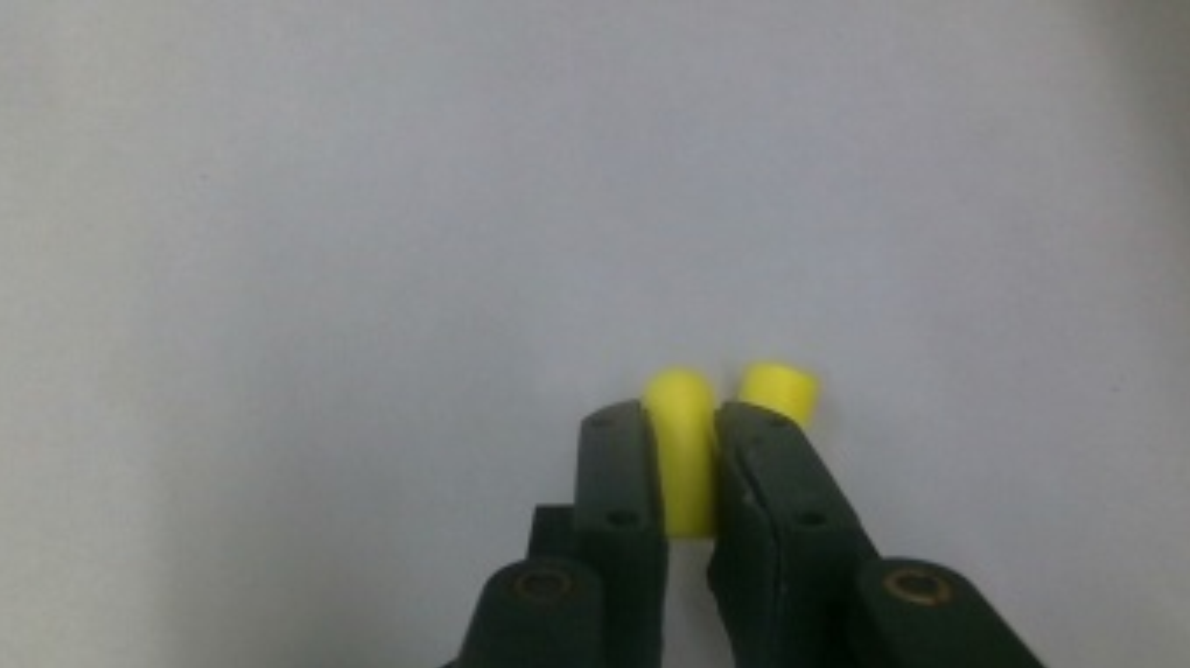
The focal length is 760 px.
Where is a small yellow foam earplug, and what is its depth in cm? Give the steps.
Pixel: (680, 393)
Edges: (677, 368), (687, 536)
Span in the image = sqrt((687 - 677)**2 + (536 - 368)**2) = 168 px
Physical span ~ 2.1 cm
Distance from the camera = focal length * physical span / span in the image = 760 * 2.1 / 168 = 9.5 cm
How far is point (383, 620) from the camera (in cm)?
12.2
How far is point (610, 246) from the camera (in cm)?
13.8
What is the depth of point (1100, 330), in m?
0.133
